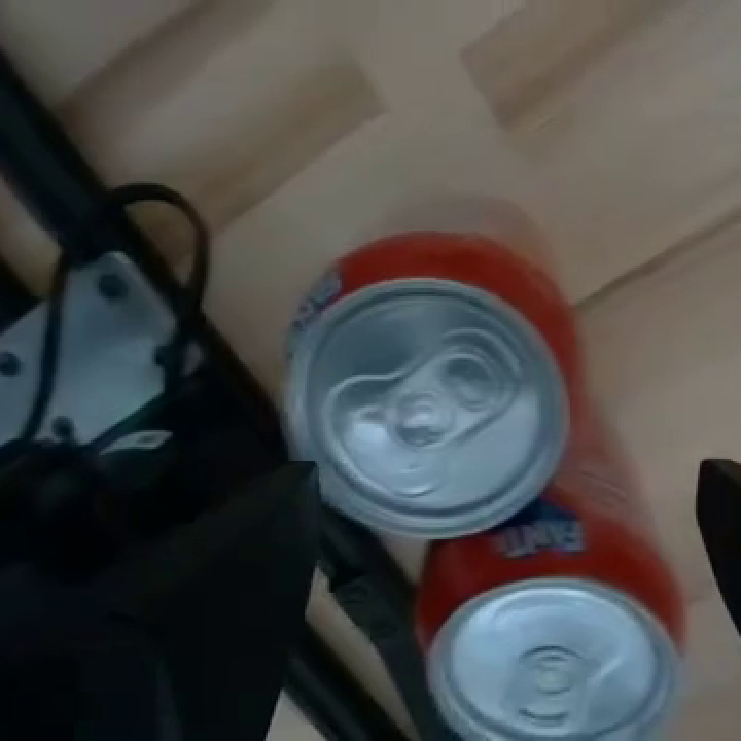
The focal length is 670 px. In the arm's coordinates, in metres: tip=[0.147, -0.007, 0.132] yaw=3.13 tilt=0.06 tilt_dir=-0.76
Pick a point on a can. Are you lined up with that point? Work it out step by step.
Can: at (433, 363)
Where the gripper would land: (497, 437)
Gap right in the picture ≈ -0.012 m
Gap up in the picture ≈ 0.015 m
Picture right, in the arm's axes = (cos(yaw), sin(yaw)) = (cos(3.13), sin(3.13)) = (-1.000, 0.012)
Picture up, in the arm's axes = (-sin(yaw), cos(yaw)) = (-0.012, -1.000)
Move = gap right * picture right + gap up * picture up = -0.012 * (-1.000, 0.012) + 0.015 * (-0.012, -1.000) = (0.012, -0.015) m
New position = tip + move = (0.147, -0.007) + (0.012, -0.015) = (0.159, -0.022) m
Length of the move = sqrt(0.012^2 + (-0.015)^2) = 0.019 m
Lined up (within 0.02 m)? 0.019 < 0.02, so yes
